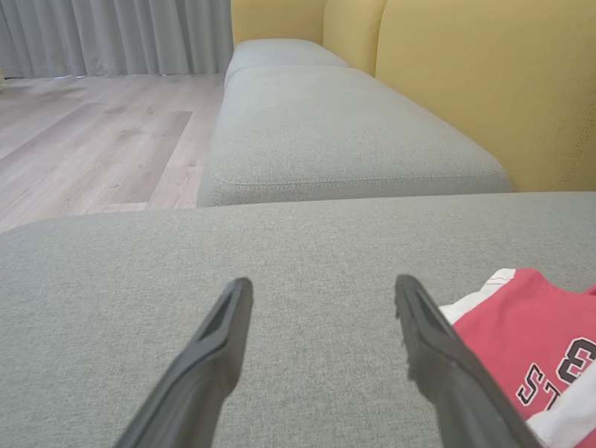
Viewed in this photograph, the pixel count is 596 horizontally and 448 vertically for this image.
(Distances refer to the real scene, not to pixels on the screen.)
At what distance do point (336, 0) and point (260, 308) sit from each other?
2317 millimetres

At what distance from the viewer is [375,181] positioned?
59.4 cm

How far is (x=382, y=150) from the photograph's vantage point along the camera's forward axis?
64.2 cm

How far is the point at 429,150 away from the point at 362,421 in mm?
558

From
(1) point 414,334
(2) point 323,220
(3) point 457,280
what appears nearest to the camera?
(1) point 414,334

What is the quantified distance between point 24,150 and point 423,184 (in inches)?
72.52

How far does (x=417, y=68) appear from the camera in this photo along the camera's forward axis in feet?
3.69

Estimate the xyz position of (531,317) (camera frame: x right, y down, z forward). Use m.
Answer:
(0.151, 0.060, 0.219)

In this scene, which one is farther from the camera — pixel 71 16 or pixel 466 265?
pixel 71 16

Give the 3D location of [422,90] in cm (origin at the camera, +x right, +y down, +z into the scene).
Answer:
(37.0, -39.4, 108.2)

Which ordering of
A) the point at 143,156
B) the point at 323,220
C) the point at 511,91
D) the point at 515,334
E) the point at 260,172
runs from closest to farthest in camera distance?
1. the point at 515,334
2. the point at 323,220
3. the point at 260,172
4. the point at 511,91
5. the point at 143,156

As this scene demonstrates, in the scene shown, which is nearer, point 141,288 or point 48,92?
point 141,288

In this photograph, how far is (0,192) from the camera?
134.4cm

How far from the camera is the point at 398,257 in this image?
31.6 cm

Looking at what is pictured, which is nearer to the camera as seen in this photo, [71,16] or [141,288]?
[141,288]

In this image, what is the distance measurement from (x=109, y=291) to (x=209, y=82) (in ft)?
10.51

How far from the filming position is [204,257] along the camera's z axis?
32.9 cm

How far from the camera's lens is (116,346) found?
9.52 inches

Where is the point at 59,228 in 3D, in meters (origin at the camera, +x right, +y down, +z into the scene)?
(-0.260, 0.005, 0.407)

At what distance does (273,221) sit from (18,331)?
23.5cm

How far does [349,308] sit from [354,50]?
1.75 m

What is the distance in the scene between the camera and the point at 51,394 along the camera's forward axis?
0.21 m

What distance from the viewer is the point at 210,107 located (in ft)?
7.90
